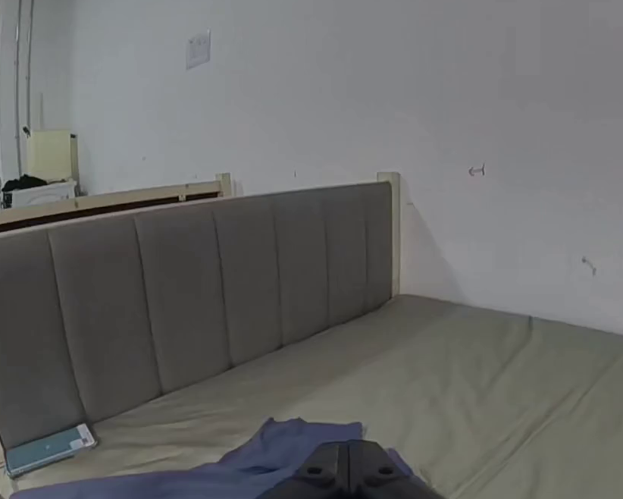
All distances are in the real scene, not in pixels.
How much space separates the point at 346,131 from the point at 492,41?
0.568 meters

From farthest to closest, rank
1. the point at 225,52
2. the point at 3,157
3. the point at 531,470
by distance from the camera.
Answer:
the point at 3,157, the point at 225,52, the point at 531,470

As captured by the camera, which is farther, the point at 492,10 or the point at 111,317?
the point at 492,10

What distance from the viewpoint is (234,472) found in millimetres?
553

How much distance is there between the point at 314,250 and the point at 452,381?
1.499ft

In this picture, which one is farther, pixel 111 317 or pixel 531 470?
pixel 111 317

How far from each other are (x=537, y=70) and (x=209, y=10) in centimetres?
154.0

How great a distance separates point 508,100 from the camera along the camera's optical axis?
1.028 m

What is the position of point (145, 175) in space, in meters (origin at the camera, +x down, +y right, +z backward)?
(-0.453, -1.011, -2.494)

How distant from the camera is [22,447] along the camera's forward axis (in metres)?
0.571

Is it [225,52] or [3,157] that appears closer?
[225,52]

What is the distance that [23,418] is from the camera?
0.585 m

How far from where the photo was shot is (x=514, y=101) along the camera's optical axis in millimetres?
1016

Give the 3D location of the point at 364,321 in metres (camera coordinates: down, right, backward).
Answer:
(0.191, 0.140, -1.120)

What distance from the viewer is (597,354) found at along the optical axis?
0.804 meters

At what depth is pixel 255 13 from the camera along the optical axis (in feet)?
5.319

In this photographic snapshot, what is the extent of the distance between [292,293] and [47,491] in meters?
0.669

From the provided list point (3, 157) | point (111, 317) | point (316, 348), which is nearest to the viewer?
point (111, 317)

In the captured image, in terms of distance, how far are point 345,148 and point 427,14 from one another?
51.6cm

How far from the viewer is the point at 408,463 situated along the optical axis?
1.811 feet

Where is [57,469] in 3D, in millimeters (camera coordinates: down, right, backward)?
(332, -401, -541)

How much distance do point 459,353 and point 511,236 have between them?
39.6 centimetres

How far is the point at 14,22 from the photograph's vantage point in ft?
10.424
